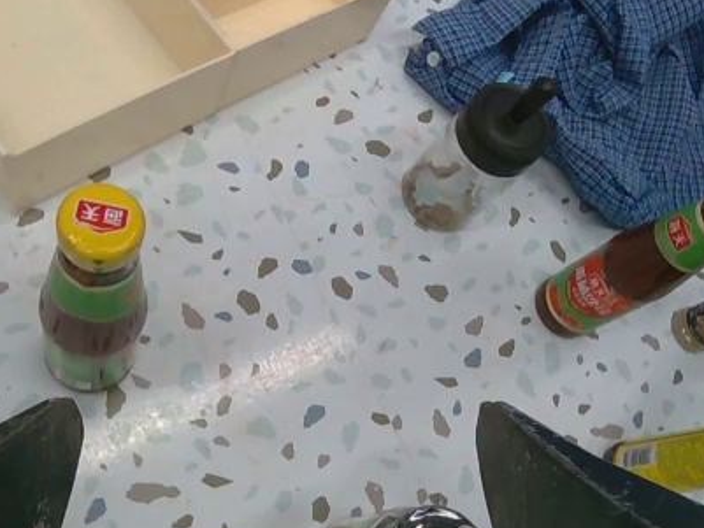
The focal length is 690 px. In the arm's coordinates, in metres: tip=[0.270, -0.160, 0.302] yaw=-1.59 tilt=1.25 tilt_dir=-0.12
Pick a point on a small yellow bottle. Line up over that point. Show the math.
Small yellow bottle: at (699, 460)
Spot straight below the gripper: (154, 524)
Error right in the picture ~ 0.331 m
Error up in the picture ~ 0.039 m
Picture right, in the arm's axes = (cos(yaw), sin(yaw)) = (cos(-1.59), sin(-1.59)) = (-0.019, -1.000)
Picture up, in the arm's axes = (-sin(yaw), cos(yaw)) = (1.000, -0.019)
Move = error right * picture right + error up * picture up = 0.331 * (-0.019, -1.000) + 0.039 * (1.000, -0.019) = (0.033, -0.332) m
Target = tip + move = (0.270, -0.160) + (0.033, -0.332) = (0.303, -0.492) m
Distance to move = sqrt(0.033**2 + (-0.332)**2) = 0.334 m
Lined up to begin with (within 0.02 m)? 0.334 >= 0.02, so no
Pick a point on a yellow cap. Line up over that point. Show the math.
Yellow cap: at (102, 225)
Spot straight below the gripper: (154, 524)
Error right in the picture ~ -0.045 m
Error up in the picture ~ 0.092 m
Picture right, in the arm's axes = (cos(yaw), sin(yaw)) = (cos(-1.59), sin(-1.59)) = (-0.019, -1.000)
Picture up, in the arm's axes = (-sin(yaw), cos(yaw)) = (1.000, -0.019)
Move = error right * picture right + error up * picture up = -0.045 * (-0.019, -1.000) + 0.092 * (1.000, -0.019) = (0.093, 0.043) m
Target = tip + move = (0.270, -0.160) + (0.093, 0.043) = (0.363, -0.117) m
Distance to move = sqrt(0.093**2 + 0.043**2) = 0.102 m
Lined up to begin with (within 0.02 m)? 0.102 >= 0.02, so no
